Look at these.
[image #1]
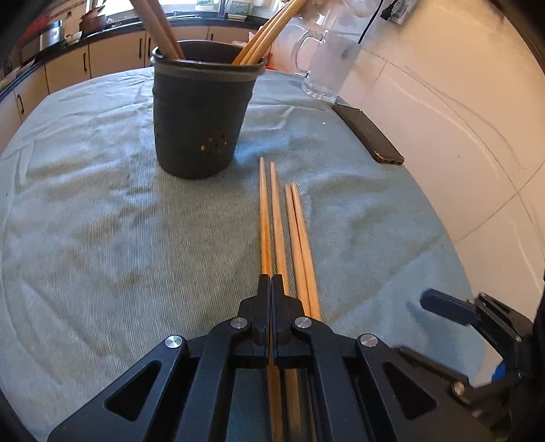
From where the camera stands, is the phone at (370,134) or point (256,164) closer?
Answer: Closer: point (256,164)
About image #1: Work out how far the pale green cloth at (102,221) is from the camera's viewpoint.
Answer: Roughly 12.2 centimetres.
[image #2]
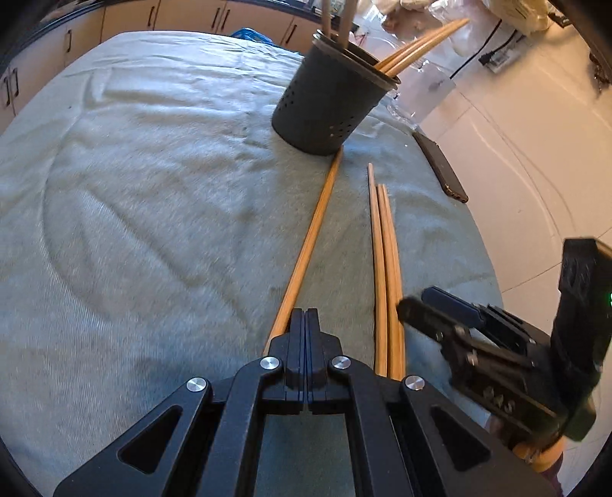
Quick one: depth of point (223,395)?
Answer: 6.6 centimetres or so.
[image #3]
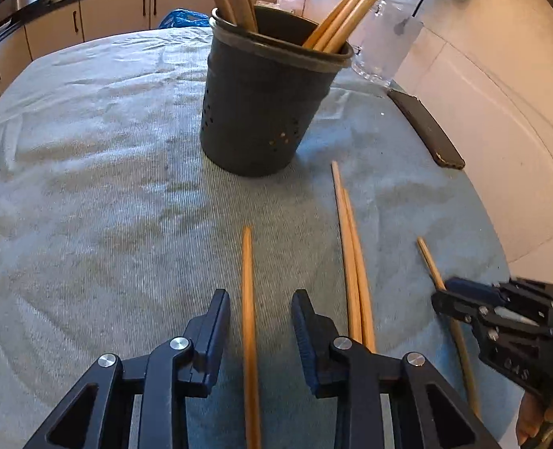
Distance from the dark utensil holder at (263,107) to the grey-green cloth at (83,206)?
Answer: The distance is about 13.0 centimetres.
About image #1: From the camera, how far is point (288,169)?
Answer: It's roughly 20.7 centimetres from the lens.
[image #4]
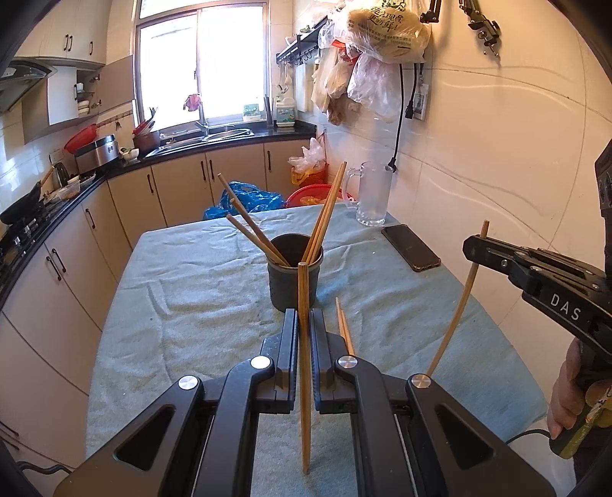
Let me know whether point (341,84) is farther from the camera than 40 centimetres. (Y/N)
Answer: Y
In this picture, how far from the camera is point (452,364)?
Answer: About 27.4 centimetres.
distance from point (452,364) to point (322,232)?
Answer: Looks like 28.4 centimetres.
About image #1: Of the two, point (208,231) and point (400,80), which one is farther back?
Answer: Point (400,80), by depth.
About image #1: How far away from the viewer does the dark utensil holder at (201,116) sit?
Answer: It's roughly 11.8 centimetres from the lens.
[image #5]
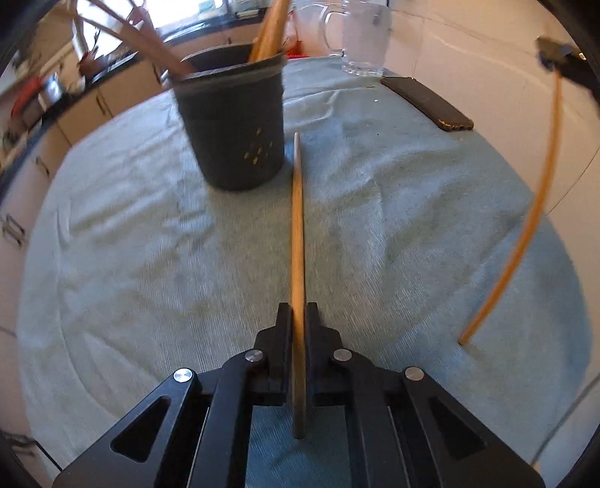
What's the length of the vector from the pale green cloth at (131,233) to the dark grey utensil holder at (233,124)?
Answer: ~12.6 centimetres
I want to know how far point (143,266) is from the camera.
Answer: I'd say 14.5 centimetres.
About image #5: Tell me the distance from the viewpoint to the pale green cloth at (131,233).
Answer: It's roughly 16.0 centimetres from the lens.
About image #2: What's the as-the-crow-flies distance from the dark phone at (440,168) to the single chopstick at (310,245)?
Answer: About 33.9 centimetres apart.
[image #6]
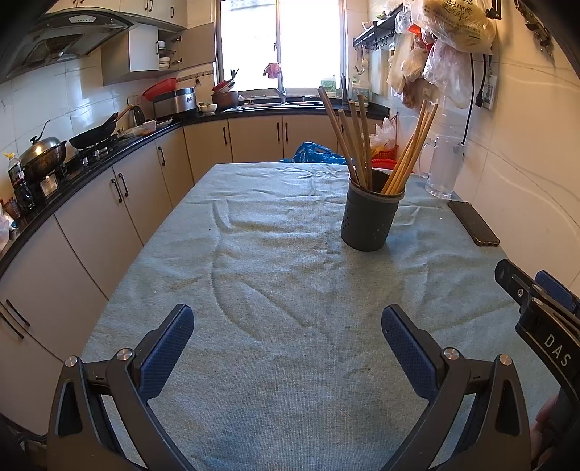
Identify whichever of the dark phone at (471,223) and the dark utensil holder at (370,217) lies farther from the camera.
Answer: Looks like the dark phone.
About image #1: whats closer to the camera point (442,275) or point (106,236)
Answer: The nearer one is point (106,236).
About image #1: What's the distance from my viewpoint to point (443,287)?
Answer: It's 18.6 centimetres away.
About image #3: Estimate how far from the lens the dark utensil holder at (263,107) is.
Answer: 12.0 centimetres.
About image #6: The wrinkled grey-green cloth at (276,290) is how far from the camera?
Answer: Roughly 26.9 centimetres from the viewpoint.
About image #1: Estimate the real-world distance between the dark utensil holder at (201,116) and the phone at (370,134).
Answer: My estimate is 30.3 centimetres.
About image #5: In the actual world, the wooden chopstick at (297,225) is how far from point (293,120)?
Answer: approx 14.3 centimetres
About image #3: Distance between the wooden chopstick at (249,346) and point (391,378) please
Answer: Somewhere around 7.5 centimetres.
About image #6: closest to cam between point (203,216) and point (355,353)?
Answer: Point (355,353) is closer to the camera.
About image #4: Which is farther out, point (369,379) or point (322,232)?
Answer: Looks like point (322,232).
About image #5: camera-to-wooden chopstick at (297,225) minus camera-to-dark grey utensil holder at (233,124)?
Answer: About 3.6 centimetres further away.
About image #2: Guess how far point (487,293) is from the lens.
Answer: It's about 25.8 centimetres away.
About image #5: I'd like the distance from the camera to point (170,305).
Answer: Around 13.2 centimetres.
